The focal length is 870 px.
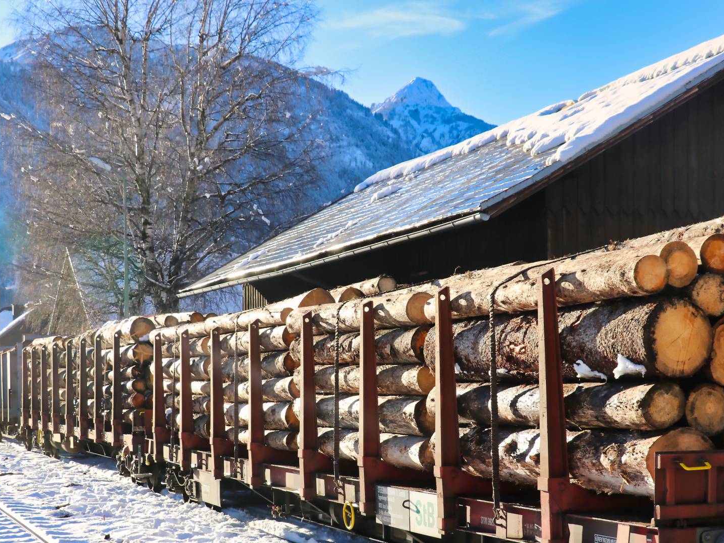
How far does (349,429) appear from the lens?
7.81 m

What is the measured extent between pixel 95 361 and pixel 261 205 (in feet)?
42.2

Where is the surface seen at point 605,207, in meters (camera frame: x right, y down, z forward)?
(3.24, -0.85, 11.45)

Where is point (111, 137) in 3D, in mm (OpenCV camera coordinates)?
(-7388, -3954, 25927)

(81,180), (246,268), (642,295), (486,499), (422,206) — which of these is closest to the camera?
(642,295)

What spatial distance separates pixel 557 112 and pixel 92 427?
10.1 meters

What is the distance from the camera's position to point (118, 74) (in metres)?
25.5

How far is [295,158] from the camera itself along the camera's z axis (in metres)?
27.4

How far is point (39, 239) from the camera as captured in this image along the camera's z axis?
1055 inches

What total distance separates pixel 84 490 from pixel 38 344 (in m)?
7.94

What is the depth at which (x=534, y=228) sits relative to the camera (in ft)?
37.0

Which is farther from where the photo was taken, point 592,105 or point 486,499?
point 592,105

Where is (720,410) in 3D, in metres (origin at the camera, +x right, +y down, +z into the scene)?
(1.94, 0.75, 4.63)

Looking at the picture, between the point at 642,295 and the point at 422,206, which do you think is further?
the point at 422,206

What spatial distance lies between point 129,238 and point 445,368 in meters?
22.3

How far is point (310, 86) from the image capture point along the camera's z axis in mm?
27003

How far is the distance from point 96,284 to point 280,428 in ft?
68.3

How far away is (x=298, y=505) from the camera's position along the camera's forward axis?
935 cm

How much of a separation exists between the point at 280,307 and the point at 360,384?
2892mm

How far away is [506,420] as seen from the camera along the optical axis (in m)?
5.69

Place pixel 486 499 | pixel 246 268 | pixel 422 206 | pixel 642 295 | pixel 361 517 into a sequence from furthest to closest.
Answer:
1. pixel 246 268
2. pixel 422 206
3. pixel 361 517
4. pixel 486 499
5. pixel 642 295

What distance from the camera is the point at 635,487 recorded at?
4599mm

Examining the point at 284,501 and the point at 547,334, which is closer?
the point at 547,334
